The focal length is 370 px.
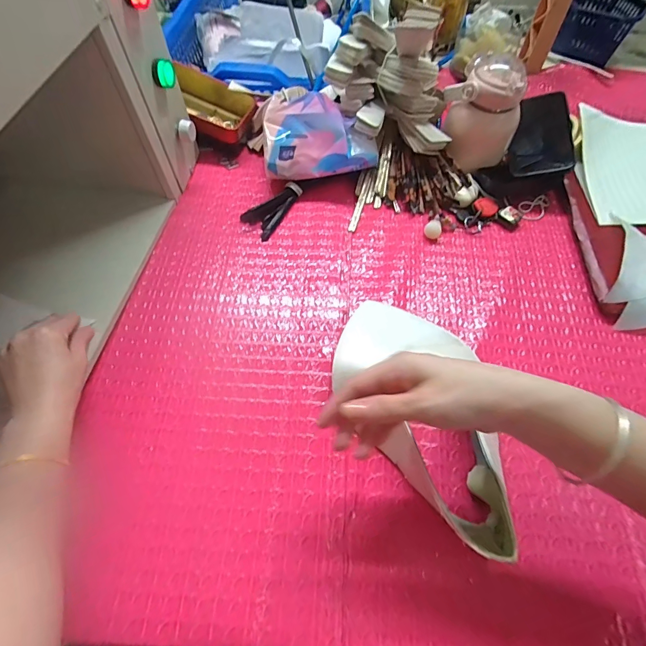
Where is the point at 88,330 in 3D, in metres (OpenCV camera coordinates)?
(-0.250, 0.008, 0.399)

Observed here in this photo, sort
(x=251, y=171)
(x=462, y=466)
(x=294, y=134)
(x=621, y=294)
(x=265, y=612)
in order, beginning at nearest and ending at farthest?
1. (x=265, y=612)
2. (x=462, y=466)
3. (x=621, y=294)
4. (x=294, y=134)
5. (x=251, y=171)

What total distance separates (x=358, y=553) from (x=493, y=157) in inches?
19.85

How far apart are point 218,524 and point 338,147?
445 mm

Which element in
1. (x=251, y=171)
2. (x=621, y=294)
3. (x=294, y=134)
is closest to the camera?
(x=621, y=294)

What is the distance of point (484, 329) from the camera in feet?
1.400

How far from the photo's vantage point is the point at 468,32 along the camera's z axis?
24.84 inches

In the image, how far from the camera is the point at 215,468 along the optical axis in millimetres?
357

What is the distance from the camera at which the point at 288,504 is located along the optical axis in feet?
1.111

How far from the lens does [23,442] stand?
0.288 m

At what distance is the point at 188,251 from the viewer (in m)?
0.483

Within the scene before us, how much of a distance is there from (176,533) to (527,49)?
2.651 ft

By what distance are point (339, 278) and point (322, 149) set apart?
177mm

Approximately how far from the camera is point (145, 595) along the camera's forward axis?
0.307 meters

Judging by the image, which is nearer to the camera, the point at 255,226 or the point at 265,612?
the point at 265,612

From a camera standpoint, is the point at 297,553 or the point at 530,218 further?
the point at 530,218

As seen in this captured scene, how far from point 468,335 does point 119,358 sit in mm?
386

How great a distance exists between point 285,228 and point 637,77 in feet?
2.027

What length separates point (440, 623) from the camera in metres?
0.300

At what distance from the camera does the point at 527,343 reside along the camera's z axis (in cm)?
41.8

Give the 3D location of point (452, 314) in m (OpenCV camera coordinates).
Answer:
(0.151, -0.009, 0.437)

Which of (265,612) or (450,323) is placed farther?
(450,323)

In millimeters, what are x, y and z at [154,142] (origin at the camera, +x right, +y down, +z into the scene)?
(-199, -213, 444)
